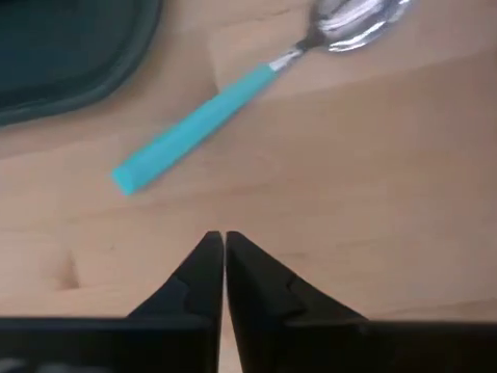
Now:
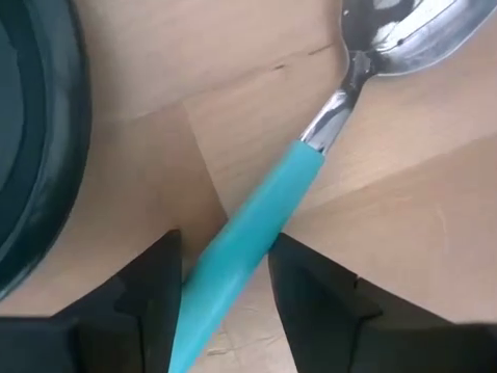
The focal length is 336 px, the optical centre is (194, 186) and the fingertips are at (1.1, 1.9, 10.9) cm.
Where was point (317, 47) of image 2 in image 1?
[280, 10]
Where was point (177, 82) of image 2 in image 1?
[206, 18]
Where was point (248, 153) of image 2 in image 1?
[237, 66]
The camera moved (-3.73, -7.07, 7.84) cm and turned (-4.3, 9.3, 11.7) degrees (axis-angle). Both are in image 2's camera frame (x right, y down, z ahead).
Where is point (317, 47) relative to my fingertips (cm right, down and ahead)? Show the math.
Same point in image 1: (280, 10)
Lens distortion: small
Corrected for the turn = (280, 10) rotated by (4.3, -9.3, -11.7) degrees = (186, -28)
Disparity in x = 186 - 317 = -131 px
Pixels from centre = 186 - 194 = -8 px
Depth = (focal length * move right - pixels from centre * move ahead) / disparity = (336 * (-3.73) - (-8) * 7.84) / (-131) = (-1253.28 - (-62.72)) / (-131) = -1190.56 / (-131) = 9.1 cm
Right of the camera = (x - centre x) * depth / focal length = (317 - 194) * 9.1 / 336 = 3.3 cm
Down from the camera = (y - centre y) * depth / focal length = (47 - 186) * 9.1 / 336 = -3.8 cm
Offset = (right, down, depth) - fingertips = (3.3, -3.8, 9.1) - (1.1, 1.9, 10.9) = (2.2, -5.7, -1.8) cm
Between the fingers? no
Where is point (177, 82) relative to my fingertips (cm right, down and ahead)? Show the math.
Same point in image 1: (206, 18)
Lens distortion: small
Corrected for the turn = (206, 18) rotated by (4.3, -9.3, -11.7) degrees = (112, -11)
Disparity in y = -11 - 82 = -93 px
Pixels from centre = -11 - 186 = -197 px
Depth = (focal length * move down - pixels from centre * move ahead) / disparity = (336 * (-7.07) - (-197) * 7.84) / (-93) = (-2375.52 - (-1544.48)) / (-93) = -831.04 / (-93) = 8.9 cm
Right of the camera = (x - centre x) * depth / focal length = (177 - 194) * 8.9 / 336 = -0.5 cm
Down from the camera = (y - centre y) * depth / focal length = (82 - 186) * 8.9 / 336 = -2.8 cm
Offset = (right, down, depth) - fingertips = (-0.5, -2.8, 8.9) - (1.1, 1.9, 10.9) = (-1.6, -4.7, -2.0) cm
Between the fingers? no
